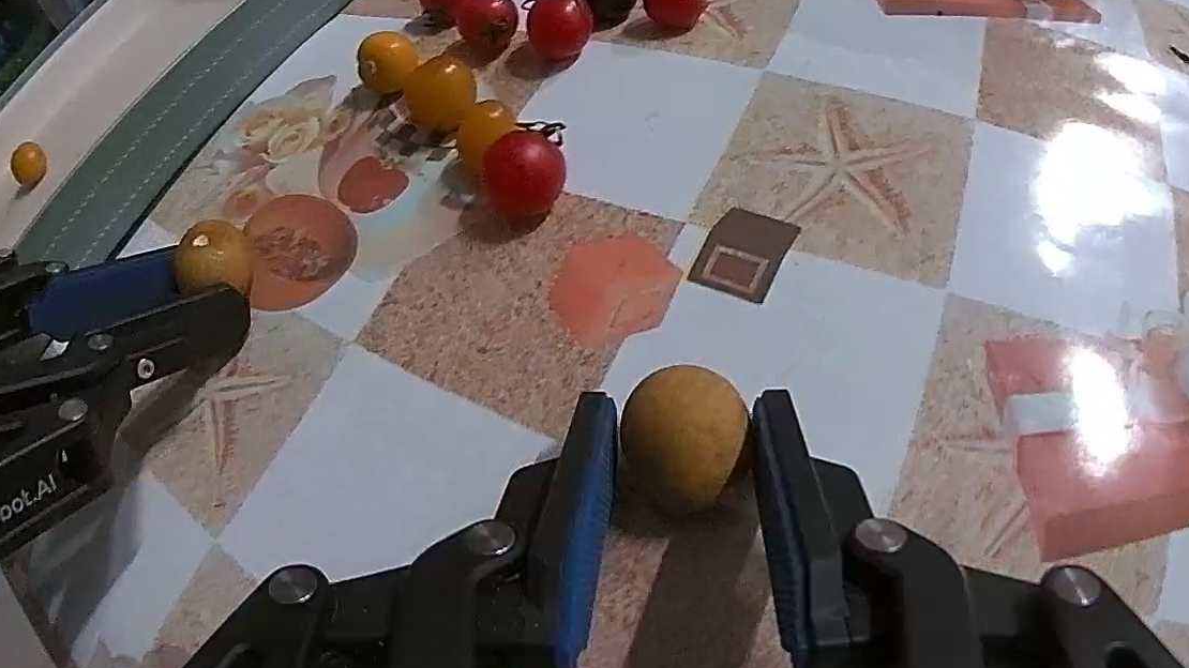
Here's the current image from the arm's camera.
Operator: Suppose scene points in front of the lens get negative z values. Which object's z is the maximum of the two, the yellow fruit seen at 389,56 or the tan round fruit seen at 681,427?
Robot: the tan round fruit
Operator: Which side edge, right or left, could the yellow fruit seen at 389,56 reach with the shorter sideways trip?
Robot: left
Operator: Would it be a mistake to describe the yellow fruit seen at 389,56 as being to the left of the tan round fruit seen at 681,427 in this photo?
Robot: no
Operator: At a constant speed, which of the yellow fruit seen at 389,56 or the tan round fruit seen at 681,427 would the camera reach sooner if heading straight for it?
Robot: the tan round fruit
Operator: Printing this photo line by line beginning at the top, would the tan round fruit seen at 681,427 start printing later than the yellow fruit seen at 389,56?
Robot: yes
